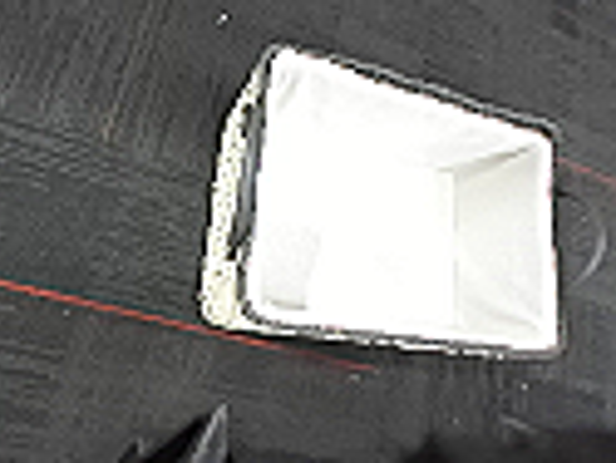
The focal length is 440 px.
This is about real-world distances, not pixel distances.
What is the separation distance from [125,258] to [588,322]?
2.526 feet

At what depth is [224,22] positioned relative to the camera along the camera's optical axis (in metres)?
0.633

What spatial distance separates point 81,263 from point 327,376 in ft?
1.119

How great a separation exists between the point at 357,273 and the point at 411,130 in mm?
202

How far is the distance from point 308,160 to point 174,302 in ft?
0.862

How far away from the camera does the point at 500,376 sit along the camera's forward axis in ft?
2.289

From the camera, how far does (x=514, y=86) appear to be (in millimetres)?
845

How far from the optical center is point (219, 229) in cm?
51.4

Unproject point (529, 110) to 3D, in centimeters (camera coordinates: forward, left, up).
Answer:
(85.0, -40.9, 22.3)

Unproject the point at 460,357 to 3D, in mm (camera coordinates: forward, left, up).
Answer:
(679, -230, -191)

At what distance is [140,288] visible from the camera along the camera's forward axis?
0.514 m

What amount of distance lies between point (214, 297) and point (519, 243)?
0.379 meters

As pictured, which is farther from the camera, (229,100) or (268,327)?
(229,100)

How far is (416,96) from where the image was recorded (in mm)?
517

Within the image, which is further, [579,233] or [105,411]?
[579,233]

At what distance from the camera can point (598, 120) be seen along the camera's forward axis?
918 mm

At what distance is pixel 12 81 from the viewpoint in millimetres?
503

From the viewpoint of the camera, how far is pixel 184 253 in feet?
1.775

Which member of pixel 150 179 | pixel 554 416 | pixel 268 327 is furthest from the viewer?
pixel 554 416

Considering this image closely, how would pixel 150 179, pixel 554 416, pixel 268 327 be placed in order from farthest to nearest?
pixel 554 416 → pixel 150 179 → pixel 268 327

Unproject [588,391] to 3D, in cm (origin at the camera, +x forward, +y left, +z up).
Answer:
(76.1, -47.0, -26.9)

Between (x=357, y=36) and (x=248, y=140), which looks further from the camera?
(x=357, y=36)

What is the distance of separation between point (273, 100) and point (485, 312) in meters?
0.393
